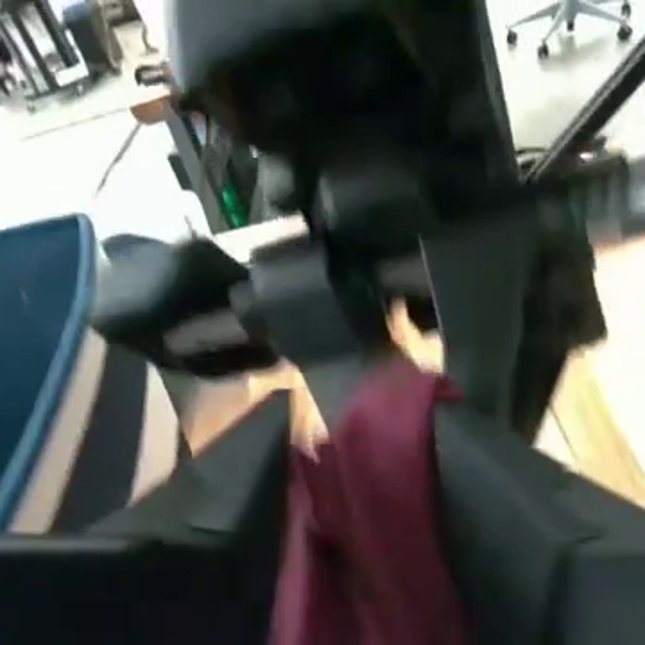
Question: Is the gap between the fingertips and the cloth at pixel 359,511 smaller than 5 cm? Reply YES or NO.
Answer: YES

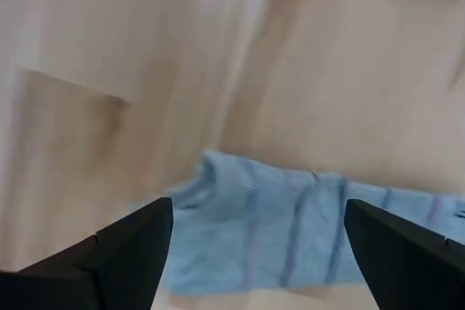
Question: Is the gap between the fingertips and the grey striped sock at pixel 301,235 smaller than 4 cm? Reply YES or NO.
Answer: NO

